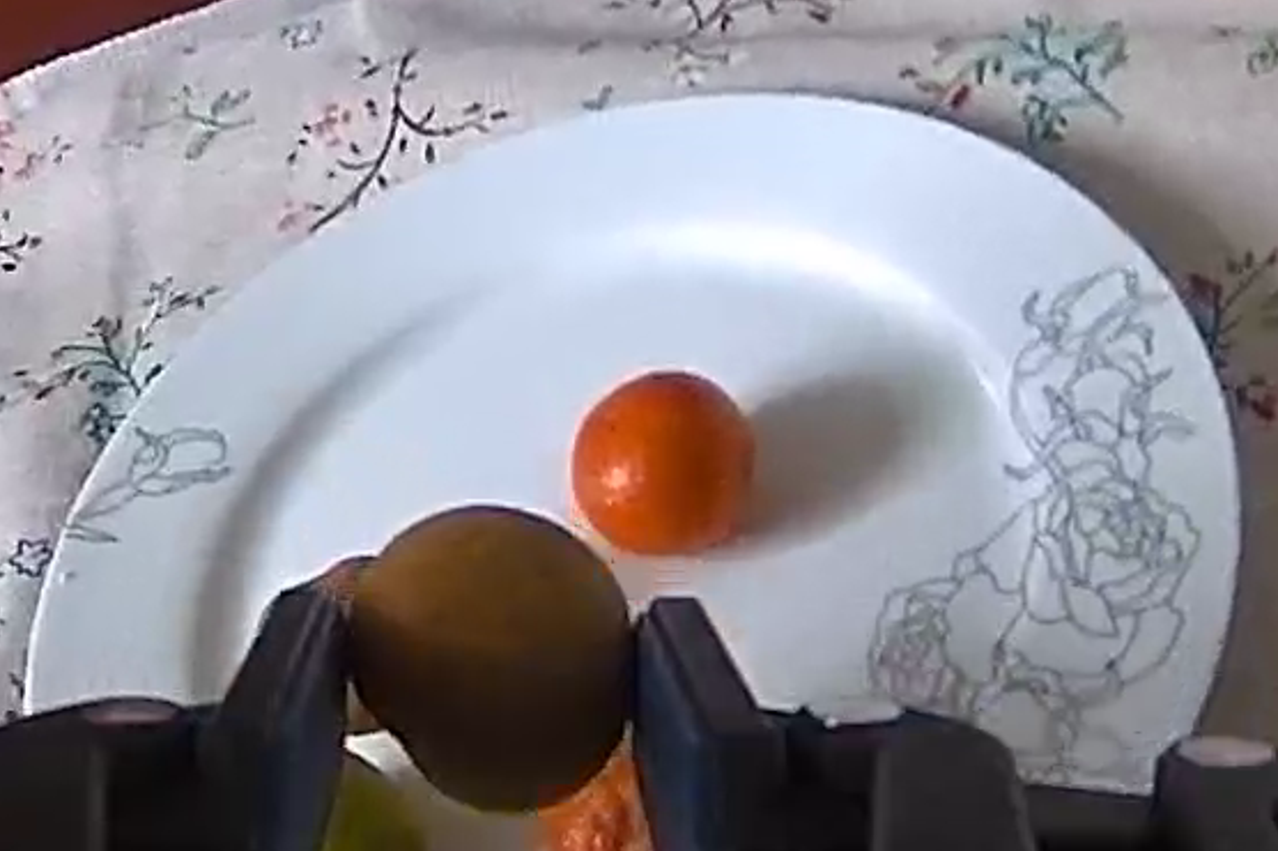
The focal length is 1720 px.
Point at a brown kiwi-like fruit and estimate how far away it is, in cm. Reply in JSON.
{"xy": [481, 622], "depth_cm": 13.6}
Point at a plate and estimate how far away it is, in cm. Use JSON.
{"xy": [991, 518], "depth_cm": 25.8}
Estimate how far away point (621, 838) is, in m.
0.212
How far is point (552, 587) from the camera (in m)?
0.139
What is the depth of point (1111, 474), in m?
0.247
